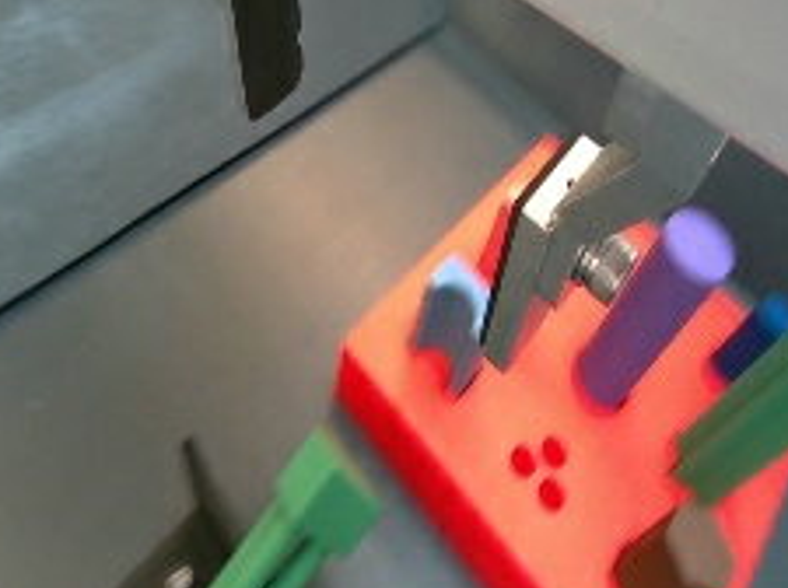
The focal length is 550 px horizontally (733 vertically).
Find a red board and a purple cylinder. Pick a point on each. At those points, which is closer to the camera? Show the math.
Red board: pixel (537, 488), depth ~ 30.8 cm
Purple cylinder: pixel (691, 253), depth ~ 26.1 cm
Comparison: 26.1 < 30.8
Answer: purple cylinder
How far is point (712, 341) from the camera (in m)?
0.371
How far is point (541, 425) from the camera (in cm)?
32.6
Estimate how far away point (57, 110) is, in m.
0.378
